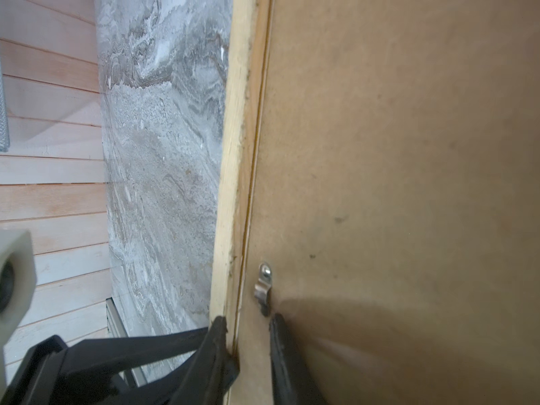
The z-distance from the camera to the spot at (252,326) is 11.0 cm.
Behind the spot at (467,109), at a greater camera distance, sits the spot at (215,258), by 6.2 cm.
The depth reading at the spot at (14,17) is 35.4 cm.
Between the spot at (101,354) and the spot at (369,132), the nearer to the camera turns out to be the spot at (369,132).
